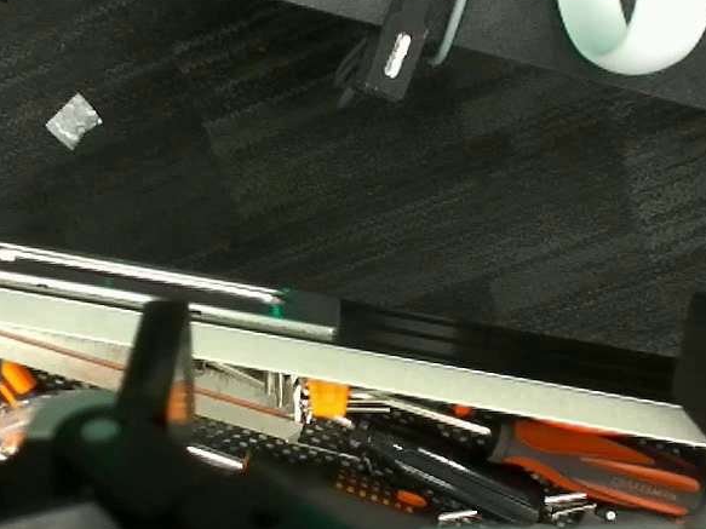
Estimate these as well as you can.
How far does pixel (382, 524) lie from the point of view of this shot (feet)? 1.4 feet
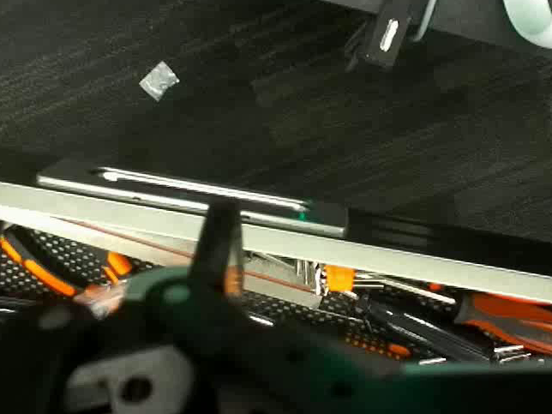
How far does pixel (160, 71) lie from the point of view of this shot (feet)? 4.1 feet
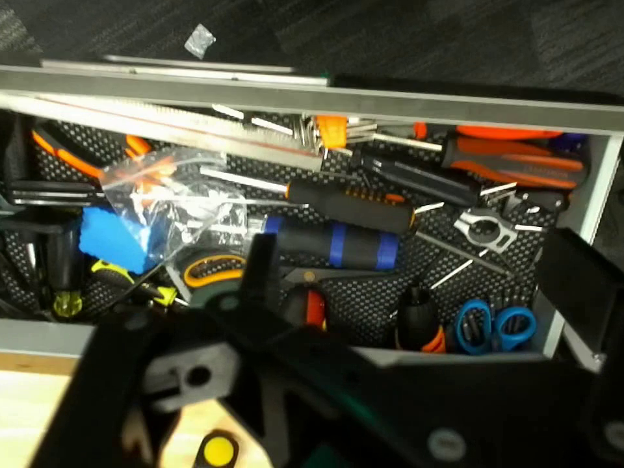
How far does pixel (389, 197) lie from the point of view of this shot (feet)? 1.2 feet
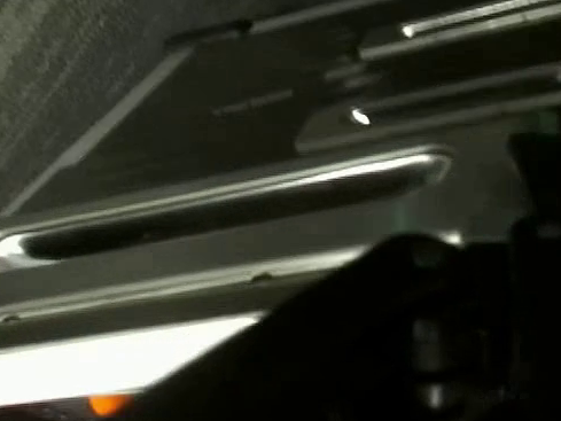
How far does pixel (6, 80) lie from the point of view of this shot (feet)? 4.3 feet
